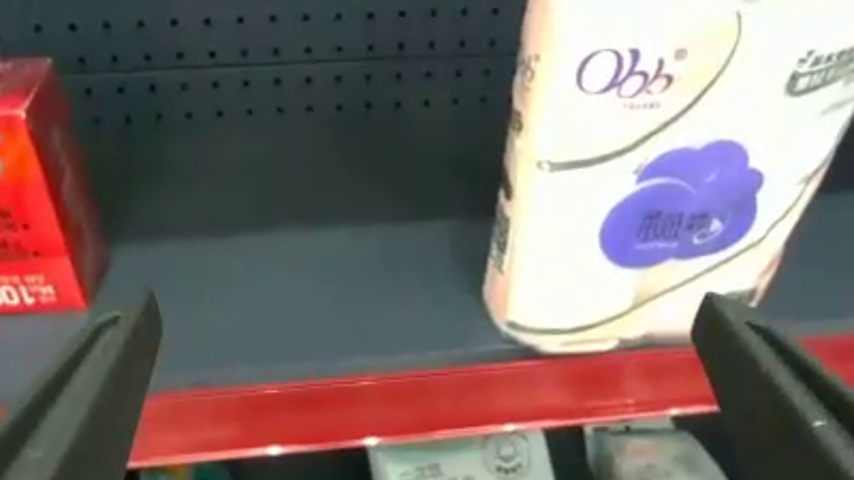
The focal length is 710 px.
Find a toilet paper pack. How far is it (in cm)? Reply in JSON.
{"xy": [701, 58], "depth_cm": 28.5}
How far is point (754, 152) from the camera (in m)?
0.316
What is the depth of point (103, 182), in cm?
50.5
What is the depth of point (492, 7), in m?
0.528
